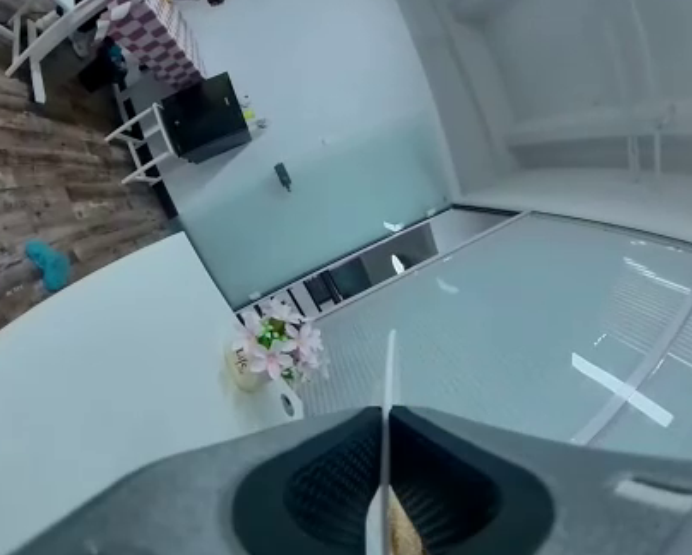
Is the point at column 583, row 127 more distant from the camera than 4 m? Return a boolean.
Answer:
false
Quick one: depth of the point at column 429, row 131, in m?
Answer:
2.10
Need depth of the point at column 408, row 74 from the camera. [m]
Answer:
1.92
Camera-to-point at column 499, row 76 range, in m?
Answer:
2.08
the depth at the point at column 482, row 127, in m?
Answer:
2.24
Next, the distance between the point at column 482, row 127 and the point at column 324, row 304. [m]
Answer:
2.44
